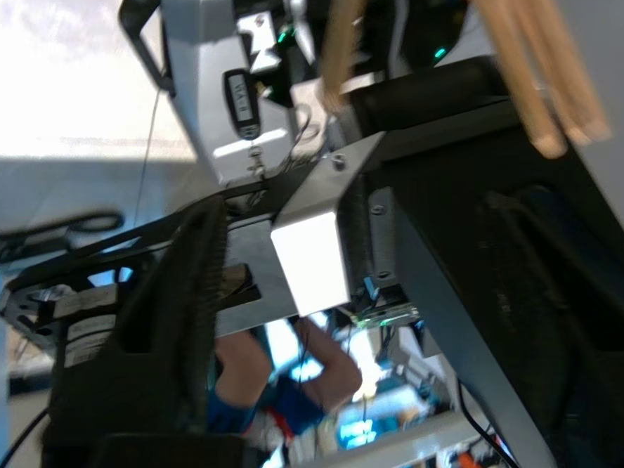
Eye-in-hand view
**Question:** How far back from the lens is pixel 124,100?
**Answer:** 91.1 centimeters

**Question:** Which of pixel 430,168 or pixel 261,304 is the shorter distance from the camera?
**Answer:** Pixel 430,168

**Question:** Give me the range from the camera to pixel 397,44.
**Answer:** 64.1 centimeters

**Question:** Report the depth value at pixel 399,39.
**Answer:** 63.6 centimeters

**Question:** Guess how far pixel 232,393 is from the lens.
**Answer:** 123.9 centimeters

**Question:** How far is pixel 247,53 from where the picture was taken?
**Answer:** 61.3 centimeters

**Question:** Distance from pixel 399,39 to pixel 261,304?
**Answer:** 44.0 centimeters

